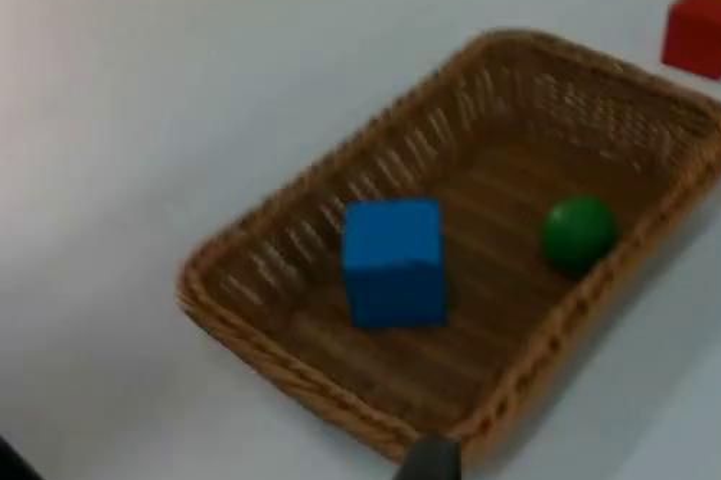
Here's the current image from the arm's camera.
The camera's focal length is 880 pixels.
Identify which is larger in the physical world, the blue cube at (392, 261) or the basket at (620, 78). the basket
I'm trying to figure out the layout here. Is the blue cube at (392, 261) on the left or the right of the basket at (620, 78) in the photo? left
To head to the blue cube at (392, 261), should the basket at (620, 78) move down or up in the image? down
